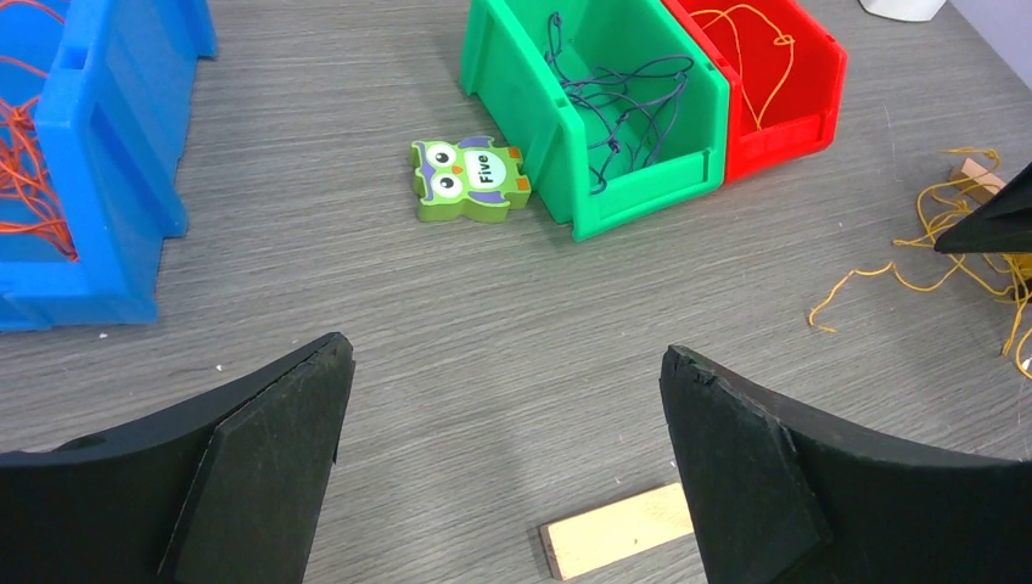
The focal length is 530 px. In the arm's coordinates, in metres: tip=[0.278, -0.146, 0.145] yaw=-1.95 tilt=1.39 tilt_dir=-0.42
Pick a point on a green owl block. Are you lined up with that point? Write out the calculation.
Green owl block: at (471, 183)
Spot straight below the gripper: (451, 458)
Error right in the picture ~ 0.000 m
Error up in the picture ~ 0.156 m
Picture right, in the arm's axes = (cos(yaw), sin(yaw)) = (cos(-1.95), sin(-1.95)) = (-0.370, -0.929)
Picture up, in the arm's axes = (-sin(yaw), cos(yaw)) = (0.929, -0.370)
Move = error right * picture right + error up * picture up = 0.000 * (-0.370, -0.929) + 0.156 * (0.929, -0.370) = (0.145, -0.058) m
Goal = tip + move = (0.278, -0.146) + (0.145, -0.058) = (0.423, -0.204) m
Length of the move = sqrt(0.145**2 + (-0.058)**2) = 0.156 m
Lined up (within 0.02 m)? 0.156 >= 0.02, so no
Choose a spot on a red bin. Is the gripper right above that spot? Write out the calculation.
Red bin: at (775, 54)
Spot straight below the gripper: (451, 458)
Error right in the picture ~ 0.232 m
Error up in the picture ~ 0.311 m
Picture right, in the arm's axes = (cos(yaw), sin(yaw)) = (cos(-1.95), sin(-1.95)) = (-0.370, -0.929)
Picture up, in the arm's axes = (-sin(yaw), cos(yaw)) = (0.929, -0.370)
Move = error right * picture right + error up * picture up = 0.232 * (-0.370, -0.929) + 0.311 * (0.929, -0.370) = (0.203, -0.331) m
Goal = tip + move = (0.278, -0.146) + (0.203, -0.331) = (0.481, -0.477) m
Length of the move = sqrt(0.203**2 + (-0.331)**2) = 0.388 m
Lined up (within 0.02 m)? 0.388 >= 0.02, so no
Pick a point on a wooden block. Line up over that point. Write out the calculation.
Wooden block: at (596, 538)
Spot straight below the gripper: (451, 458)
Error right in the picture ~ 0.070 m
Error up in the picture ~ -0.037 m
Picture right, in the arm's axes = (cos(yaw), sin(yaw)) = (cos(-1.95), sin(-1.95)) = (-0.370, -0.929)
Picture up, in the arm's axes = (-sin(yaw), cos(yaw)) = (0.929, -0.370)
Move = error right * picture right + error up * picture up = 0.070 * (-0.370, -0.929) + (-0.037) * (0.929, -0.370) = (-0.060, -0.051) m
Goal = tip + move = (0.278, -0.146) + (-0.060, -0.051) = (0.218, -0.197) m
Length of the move = sqrt((-0.060)**2 + (-0.051)**2) = 0.079 m
Lined up before the move (within 0.02 m)? 0.079 >= 0.02, so no
